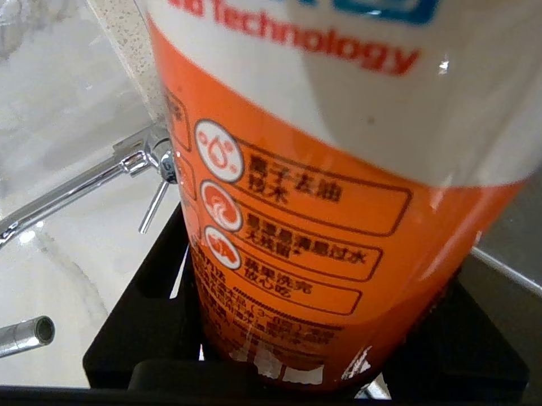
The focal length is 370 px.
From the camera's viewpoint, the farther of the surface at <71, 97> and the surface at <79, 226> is the surface at <79, 226>.
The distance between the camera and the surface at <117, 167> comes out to 17 in.
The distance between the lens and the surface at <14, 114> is 16 in.
